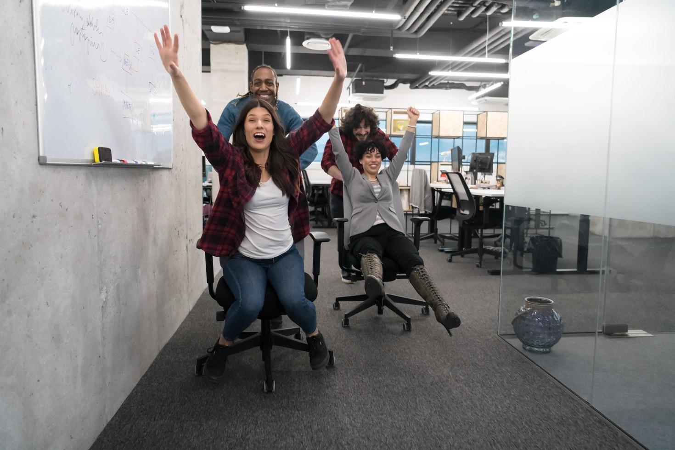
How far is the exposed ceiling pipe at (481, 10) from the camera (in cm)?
610.2
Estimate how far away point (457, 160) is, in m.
6.14
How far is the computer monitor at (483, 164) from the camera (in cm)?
597.3
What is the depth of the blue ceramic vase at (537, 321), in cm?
210.0
